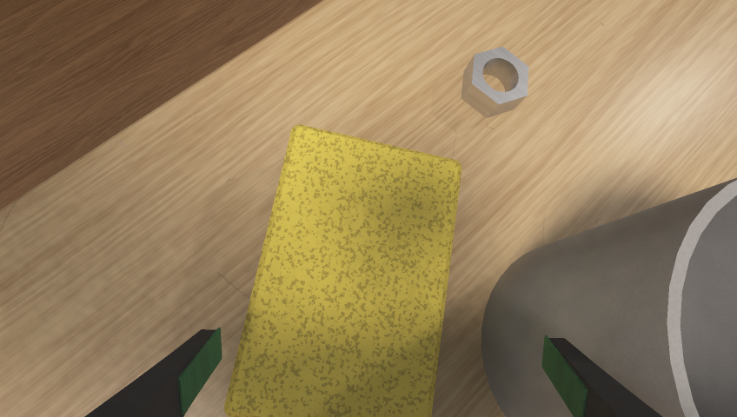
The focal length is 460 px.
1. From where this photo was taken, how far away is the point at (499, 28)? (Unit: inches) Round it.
9 inches
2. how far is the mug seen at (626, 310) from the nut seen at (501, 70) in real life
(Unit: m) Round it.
0.14 meters
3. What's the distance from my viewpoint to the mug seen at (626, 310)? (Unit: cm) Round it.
11 centimeters
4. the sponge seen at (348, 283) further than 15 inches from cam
No
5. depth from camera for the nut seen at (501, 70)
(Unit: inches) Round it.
8 inches
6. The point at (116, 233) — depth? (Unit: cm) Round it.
17 centimeters
